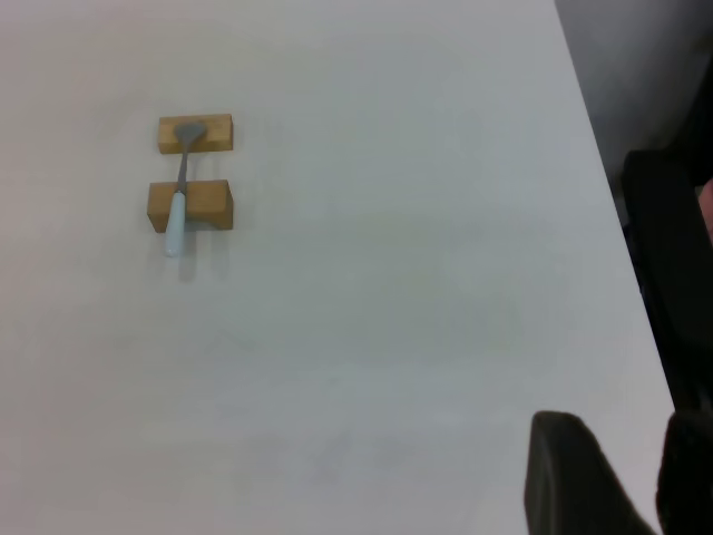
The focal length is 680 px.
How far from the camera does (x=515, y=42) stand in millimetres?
643

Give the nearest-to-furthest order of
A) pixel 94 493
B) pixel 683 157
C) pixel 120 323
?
pixel 94 493 → pixel 120 323 → pixel 683 157

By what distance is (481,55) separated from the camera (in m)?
0.635

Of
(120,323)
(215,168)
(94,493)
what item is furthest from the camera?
(215,168)

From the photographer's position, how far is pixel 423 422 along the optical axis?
46.9cm

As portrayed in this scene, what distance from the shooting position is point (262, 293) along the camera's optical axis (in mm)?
515

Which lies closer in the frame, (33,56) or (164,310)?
(164,310)

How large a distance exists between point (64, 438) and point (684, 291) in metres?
0.565

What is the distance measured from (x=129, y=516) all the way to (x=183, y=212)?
8.35 inches

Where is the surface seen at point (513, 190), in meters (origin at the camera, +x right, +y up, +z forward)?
(0.134, 0.069, 0.563)

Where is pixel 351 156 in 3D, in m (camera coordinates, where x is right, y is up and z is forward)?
(0.001, 0.100, 0.578)

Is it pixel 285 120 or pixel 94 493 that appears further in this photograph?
pixel 285 120

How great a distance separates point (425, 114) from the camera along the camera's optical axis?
0.601 m

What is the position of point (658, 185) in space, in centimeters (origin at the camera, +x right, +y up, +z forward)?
(33.0, 9.4, 73.3)

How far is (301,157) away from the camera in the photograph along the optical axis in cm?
57.7

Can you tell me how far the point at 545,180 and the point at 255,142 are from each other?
24.7 centimetres

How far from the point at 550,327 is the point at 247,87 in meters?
0.336

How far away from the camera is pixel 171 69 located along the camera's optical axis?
62.3 centimetres

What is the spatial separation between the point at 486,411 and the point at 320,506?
130mm

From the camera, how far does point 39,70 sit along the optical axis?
620 mm

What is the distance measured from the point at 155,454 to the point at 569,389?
289mm

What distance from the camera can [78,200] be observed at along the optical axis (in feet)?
1.817
